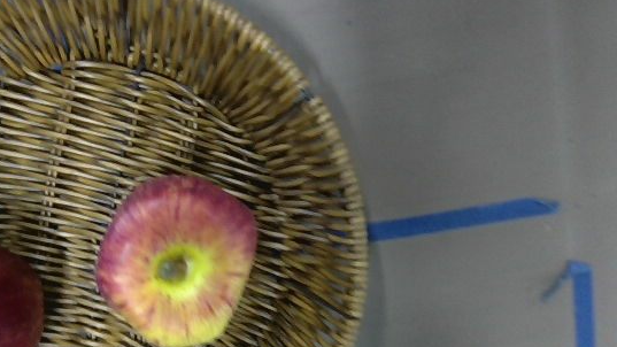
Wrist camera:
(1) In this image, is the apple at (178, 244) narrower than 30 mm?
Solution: No.
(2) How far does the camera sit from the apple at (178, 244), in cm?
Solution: 21.9 cm.
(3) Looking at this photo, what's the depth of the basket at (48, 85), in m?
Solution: 0.265 m.
